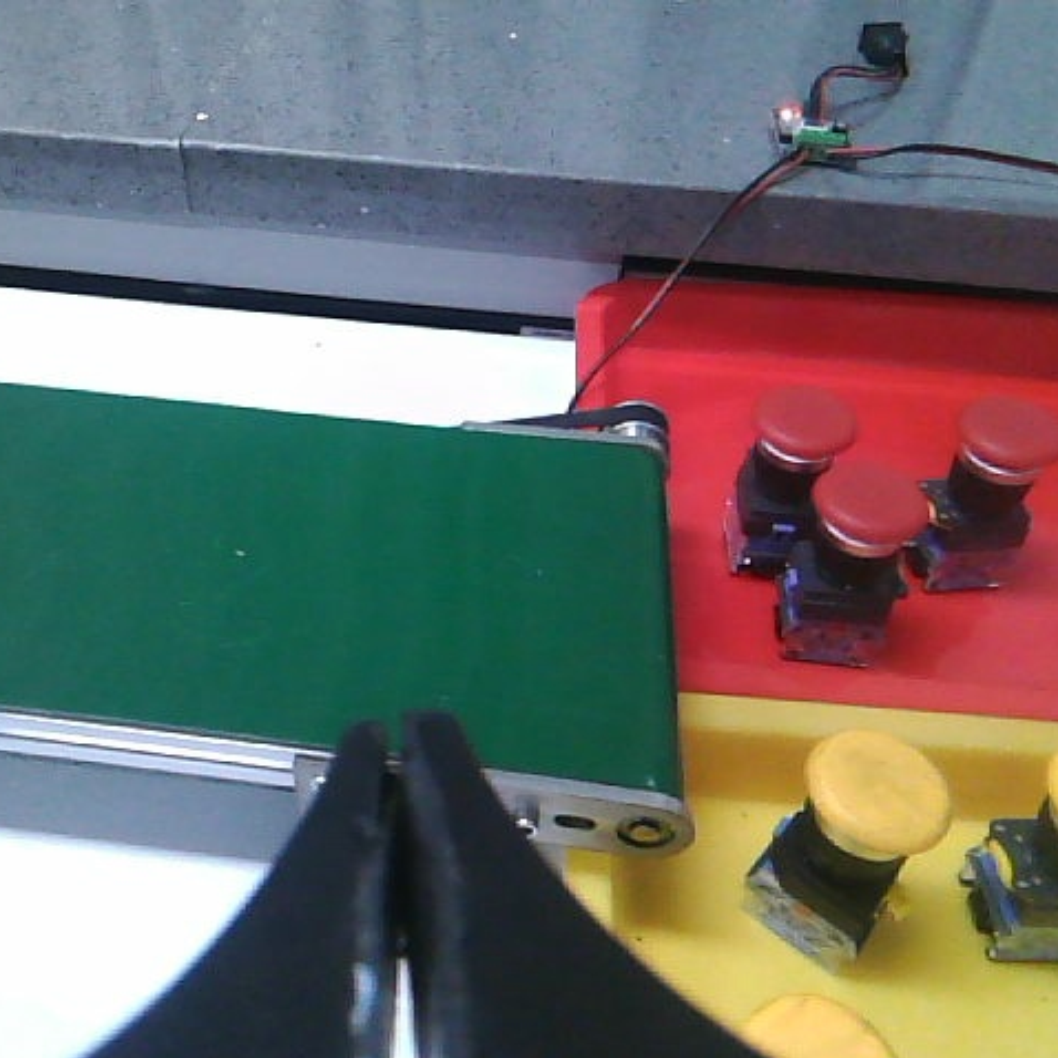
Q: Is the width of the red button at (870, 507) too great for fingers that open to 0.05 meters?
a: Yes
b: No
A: b
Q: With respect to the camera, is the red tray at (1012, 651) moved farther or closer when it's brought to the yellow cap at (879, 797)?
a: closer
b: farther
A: a
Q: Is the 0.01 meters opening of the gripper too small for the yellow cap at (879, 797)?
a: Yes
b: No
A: a
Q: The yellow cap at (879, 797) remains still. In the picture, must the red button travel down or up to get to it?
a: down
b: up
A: a
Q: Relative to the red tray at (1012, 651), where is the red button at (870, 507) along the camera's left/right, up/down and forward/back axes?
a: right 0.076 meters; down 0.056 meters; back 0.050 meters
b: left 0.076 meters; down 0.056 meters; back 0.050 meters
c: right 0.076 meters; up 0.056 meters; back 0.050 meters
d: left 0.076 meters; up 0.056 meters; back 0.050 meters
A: d
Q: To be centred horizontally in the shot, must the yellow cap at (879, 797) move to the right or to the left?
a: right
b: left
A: b
